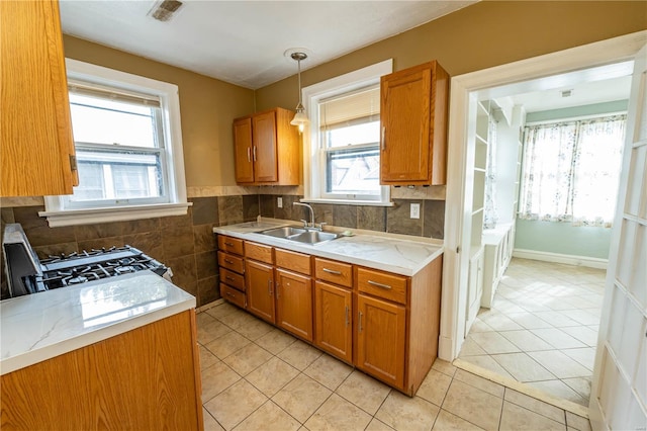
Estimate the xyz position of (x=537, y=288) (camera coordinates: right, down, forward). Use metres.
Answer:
(2.78, 0.95, 3.45)

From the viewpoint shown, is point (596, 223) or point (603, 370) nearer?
point (603, 370)

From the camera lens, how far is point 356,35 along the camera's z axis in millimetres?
2141

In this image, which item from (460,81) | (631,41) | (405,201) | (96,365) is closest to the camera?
(96,365)

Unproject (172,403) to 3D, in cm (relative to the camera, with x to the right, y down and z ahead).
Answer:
(-62, 77, 109)

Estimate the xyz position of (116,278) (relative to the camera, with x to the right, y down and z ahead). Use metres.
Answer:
(-1.05, 0.32, 1.36)

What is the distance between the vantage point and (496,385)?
72.2 inches

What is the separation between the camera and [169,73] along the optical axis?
2.59m

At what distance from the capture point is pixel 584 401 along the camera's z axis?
5.56ft

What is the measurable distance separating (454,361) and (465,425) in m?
0.58

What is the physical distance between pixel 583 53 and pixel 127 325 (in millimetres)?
2507

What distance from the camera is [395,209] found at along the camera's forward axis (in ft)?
7.47

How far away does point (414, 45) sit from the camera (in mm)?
2035

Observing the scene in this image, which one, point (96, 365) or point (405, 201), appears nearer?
point (96, 365)

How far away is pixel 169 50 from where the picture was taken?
7.61 feet

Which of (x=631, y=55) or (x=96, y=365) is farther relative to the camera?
(x=631, y=55)

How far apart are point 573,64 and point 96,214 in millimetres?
3486

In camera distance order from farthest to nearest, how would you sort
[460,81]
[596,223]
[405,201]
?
[596,223]
[405,201]
[460,81]

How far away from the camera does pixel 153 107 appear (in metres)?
2.57

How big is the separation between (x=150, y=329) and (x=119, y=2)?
6.66 feet

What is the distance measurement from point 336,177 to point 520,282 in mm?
3012

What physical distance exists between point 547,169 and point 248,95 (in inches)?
190

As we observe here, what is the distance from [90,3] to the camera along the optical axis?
5.61ft
